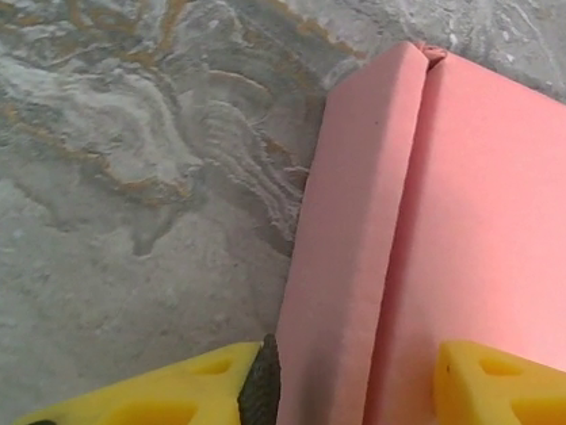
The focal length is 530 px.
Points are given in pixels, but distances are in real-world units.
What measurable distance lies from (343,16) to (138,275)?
7.9 centimetres

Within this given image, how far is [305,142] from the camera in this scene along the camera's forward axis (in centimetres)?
12.9

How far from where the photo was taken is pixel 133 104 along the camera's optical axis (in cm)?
11.5

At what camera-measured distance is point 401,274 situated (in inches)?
3.53

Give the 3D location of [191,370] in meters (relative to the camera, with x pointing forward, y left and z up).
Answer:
(0.082, 0.013, -0.023)

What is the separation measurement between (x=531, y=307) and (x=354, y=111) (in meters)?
0.05

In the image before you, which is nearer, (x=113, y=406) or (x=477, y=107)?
(x=113, y=406)

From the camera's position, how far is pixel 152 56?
11.6 cm

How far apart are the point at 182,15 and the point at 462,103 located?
65 millimetres

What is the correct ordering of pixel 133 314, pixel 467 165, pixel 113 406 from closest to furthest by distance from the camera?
pixel 113 406
pixel 467 165
pixel 133 314

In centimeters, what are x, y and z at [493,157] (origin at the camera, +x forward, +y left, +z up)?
(9.6, -4.0, 1.0)

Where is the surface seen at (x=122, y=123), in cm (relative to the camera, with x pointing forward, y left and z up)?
(11.4, 3.3, 1.9)

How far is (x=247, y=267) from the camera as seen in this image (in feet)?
0.40

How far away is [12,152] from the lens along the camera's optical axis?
10.7cm

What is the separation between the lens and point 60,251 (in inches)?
4.33

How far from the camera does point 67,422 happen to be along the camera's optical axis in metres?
0.07

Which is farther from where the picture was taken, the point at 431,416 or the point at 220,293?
the point at 220,293

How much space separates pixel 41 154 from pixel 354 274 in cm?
6.6

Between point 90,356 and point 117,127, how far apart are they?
0.05 metres

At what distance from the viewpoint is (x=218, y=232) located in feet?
0.40

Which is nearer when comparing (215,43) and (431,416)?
(431,416)

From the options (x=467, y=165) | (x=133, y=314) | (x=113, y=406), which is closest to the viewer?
(x=113, y=406)

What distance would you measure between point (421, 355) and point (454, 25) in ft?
0.33
